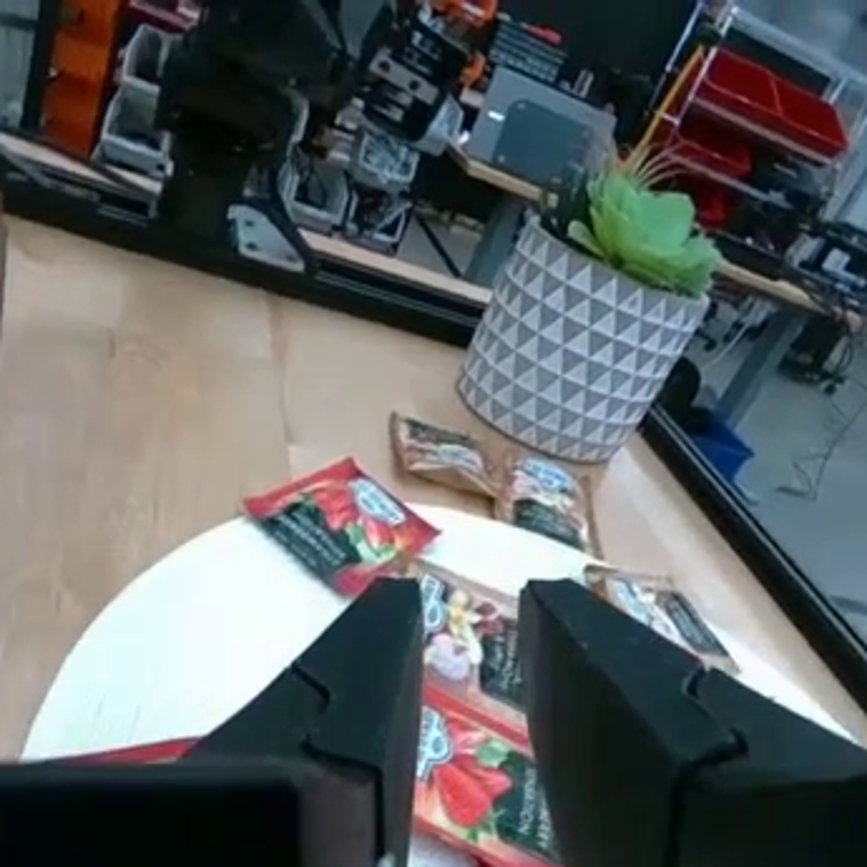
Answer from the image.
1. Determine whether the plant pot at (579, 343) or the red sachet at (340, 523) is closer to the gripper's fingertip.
The red sachet
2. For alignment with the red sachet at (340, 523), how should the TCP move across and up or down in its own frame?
0.032 m to the left and 0.101 m down
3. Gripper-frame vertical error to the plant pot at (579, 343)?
0.053 m down
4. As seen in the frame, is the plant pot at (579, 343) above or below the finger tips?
Above
